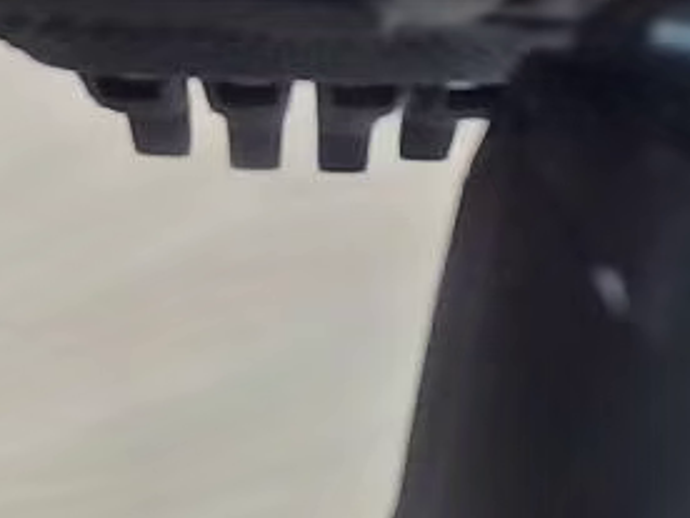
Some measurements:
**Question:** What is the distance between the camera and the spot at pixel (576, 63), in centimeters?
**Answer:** I'd estimate 6 centimeters.

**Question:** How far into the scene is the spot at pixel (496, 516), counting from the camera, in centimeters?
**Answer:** Around 6 centimeters.

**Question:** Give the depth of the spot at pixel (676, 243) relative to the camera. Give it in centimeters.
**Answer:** Estimated at 5 centimeters.

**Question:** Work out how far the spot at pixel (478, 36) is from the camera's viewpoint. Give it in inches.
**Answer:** 2 inches, roughly.

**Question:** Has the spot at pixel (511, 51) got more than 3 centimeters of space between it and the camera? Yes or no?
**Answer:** Yes

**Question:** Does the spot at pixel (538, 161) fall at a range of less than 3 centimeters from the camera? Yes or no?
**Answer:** No

